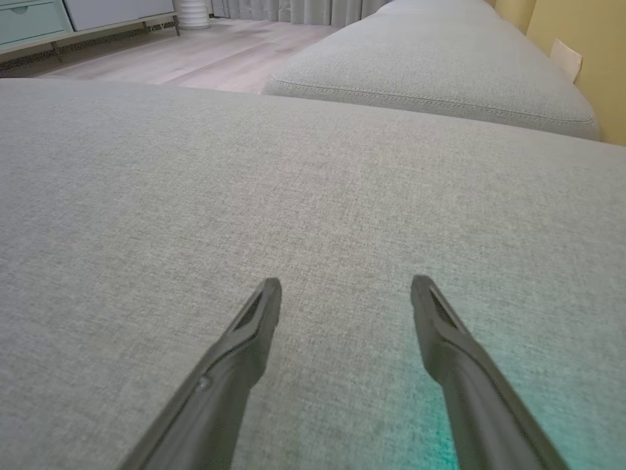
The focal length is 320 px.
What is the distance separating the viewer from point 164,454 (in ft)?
0.18

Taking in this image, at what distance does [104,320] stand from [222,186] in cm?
8.7

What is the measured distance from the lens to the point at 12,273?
5.40 inches

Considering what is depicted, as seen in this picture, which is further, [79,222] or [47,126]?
[47,126]

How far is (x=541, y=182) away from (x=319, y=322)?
0.17 metres

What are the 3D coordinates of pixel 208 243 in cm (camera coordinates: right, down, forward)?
(-4.6, 0.4, 14.5)

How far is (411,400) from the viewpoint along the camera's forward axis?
0.301 feet

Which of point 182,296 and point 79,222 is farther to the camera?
point 79,222

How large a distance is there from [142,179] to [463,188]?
0.587 ft

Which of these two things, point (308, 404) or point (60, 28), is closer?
point (308, 404)

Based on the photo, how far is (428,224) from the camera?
15.2 cm

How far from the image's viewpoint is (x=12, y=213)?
168 millimetres

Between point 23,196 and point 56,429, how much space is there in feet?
0.46

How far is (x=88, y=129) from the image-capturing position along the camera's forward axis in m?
0.25

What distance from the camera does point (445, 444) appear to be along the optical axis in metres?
0.08

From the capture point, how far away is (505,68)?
0.52 m

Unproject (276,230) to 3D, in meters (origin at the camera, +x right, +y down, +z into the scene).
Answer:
(-0.017, -0.002, 0.150)
